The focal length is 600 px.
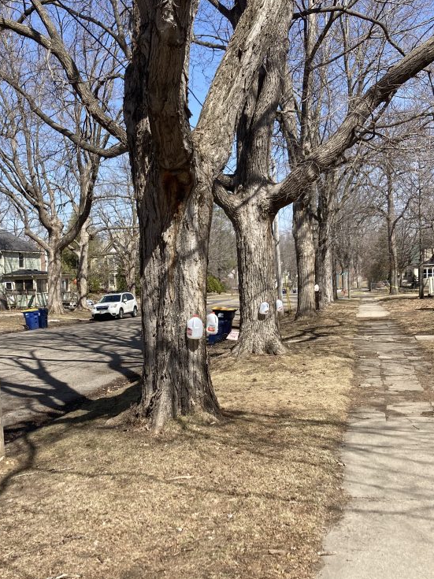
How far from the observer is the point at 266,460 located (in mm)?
5382

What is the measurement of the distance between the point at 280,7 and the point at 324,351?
7.01m

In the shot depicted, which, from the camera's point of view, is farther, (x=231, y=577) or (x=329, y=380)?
(x=329, y=380)

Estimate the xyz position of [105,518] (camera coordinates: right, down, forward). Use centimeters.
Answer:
(-78, 161, 412)

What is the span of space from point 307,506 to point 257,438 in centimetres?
176

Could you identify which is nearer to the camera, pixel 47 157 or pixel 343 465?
pixel 343 465

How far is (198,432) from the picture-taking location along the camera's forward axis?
20.1ft

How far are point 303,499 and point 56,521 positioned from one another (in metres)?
1.83

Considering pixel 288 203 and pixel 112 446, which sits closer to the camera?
pixel 112 446

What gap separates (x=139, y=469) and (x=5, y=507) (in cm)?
116

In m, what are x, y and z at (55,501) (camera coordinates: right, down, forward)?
(-1.24, 1.63, 4.49)

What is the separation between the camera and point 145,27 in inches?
240

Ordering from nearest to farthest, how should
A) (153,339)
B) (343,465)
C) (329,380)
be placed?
(343,465) < (153,339) < (329,380)

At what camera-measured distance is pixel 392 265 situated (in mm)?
45599

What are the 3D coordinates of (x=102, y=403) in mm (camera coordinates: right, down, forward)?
(-1681, 1671, 8654)

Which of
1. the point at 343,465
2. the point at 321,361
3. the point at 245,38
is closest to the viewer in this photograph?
the point at 343,465

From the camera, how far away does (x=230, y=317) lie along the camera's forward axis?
57.7 feet

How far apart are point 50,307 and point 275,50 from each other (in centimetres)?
2555

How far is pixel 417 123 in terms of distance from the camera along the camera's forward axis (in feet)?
41.2

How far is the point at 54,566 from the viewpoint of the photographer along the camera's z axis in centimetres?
348

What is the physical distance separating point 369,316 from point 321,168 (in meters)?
15.9

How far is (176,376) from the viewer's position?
21.4ft

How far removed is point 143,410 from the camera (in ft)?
21.3
